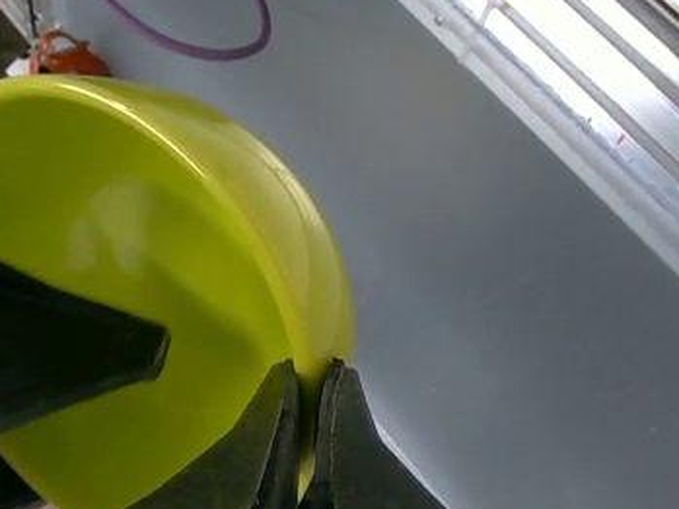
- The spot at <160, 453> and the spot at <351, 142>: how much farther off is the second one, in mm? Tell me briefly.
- Roughly 357 millimetres farther from the camera.
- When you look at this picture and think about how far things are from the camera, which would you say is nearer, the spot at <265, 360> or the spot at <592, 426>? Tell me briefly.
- The spot at <265, 360>, by the look of it.
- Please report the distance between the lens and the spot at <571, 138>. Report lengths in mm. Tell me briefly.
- Estimated at 403 millimetres.
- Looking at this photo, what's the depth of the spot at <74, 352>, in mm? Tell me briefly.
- Maybe 174 millimetres.
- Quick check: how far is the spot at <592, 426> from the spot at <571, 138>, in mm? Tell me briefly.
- Estimated: 206 millimetres.
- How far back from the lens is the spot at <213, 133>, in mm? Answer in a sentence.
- The camera is 151 millimetres from the spot at <213, 133>.
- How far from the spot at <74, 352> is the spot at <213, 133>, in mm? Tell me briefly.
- About 63 millimetres, straight-line.
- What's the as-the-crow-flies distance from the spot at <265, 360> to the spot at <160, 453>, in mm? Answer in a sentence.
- They're about 40 millimetres apart.
